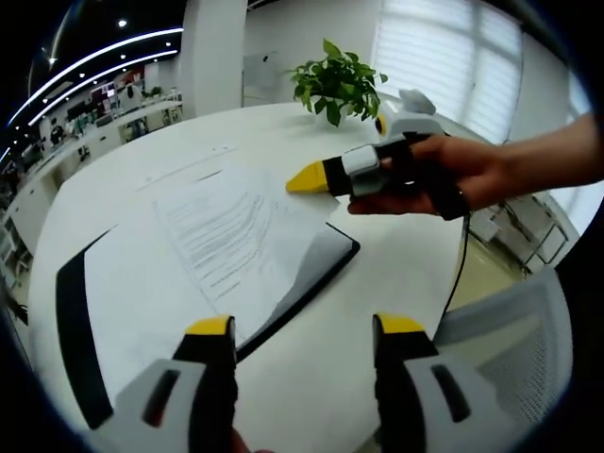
Between point (354, 296) and the page @ (227, 237), which is further from where the shot was taken? The page @ (227, 237)
Between point (263, 69) and point (339, 141), which is further from where the shot was taken? Point (263, 69)
Between point (243, 204) and point (315, 310), which is further from where the shot was taken? Point (243, 204)
Between point (221, 189) and point (245, 63), which is further from where the shot was taken? Point (245, 63)
Work out how far point (245, 63) is from the page @ (227, 237). 147.3 inches
